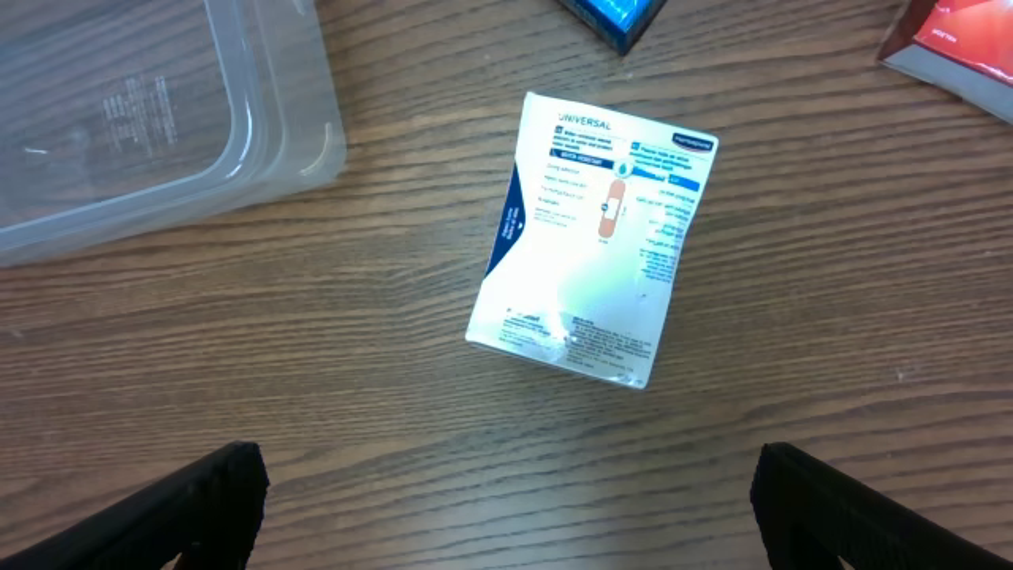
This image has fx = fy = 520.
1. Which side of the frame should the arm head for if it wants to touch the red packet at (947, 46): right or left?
Right
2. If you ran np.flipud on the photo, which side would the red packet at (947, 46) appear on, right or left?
Right
